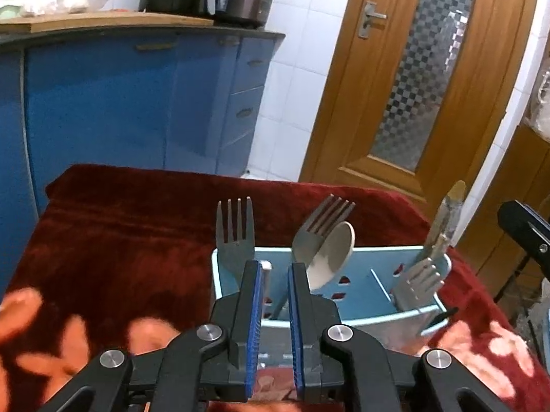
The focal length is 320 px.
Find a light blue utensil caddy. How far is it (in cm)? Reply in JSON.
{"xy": [360, 290], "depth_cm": 25.1}
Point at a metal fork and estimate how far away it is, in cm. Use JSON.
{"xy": [335, 209], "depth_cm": 19.8}
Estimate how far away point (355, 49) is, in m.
1.337
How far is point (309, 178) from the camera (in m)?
1.681
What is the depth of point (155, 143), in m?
0.871
